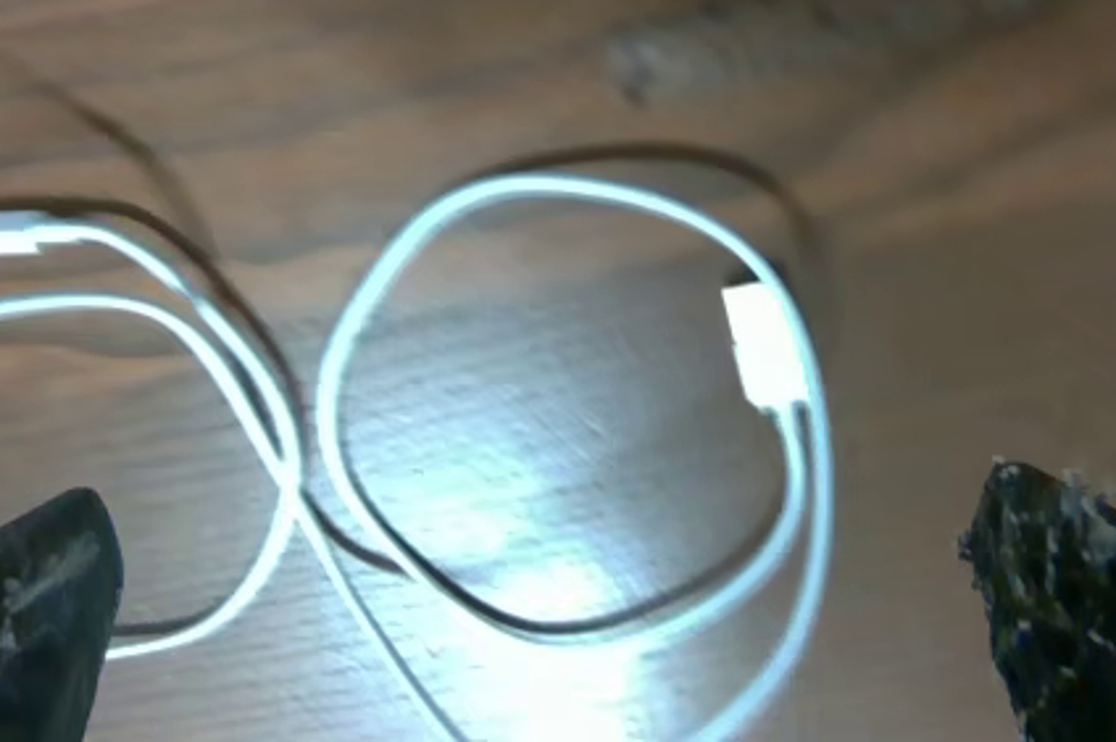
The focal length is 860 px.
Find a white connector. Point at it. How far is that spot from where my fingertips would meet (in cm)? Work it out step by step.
Where the fingertips would meet: at (519, 578), depth: about 9.5 cm
White connector: at (761, 346), depth: about 18.4 cm
Ahead = object depth - fingertip depth = 18.4 - 9.5 = 8.9 cm
Right of the fingertips: about 5.2 cm
Down from the fingertips: about -1.7 cm
Straight-line distance = sqrt(ahead^2 + right^2 + down^2) = sqrt(8.9^2 + 5.2^2 + (-1.7)^2) = 10.4 cm
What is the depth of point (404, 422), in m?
0.192
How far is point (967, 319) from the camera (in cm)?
18.2
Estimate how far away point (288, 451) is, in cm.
19.5
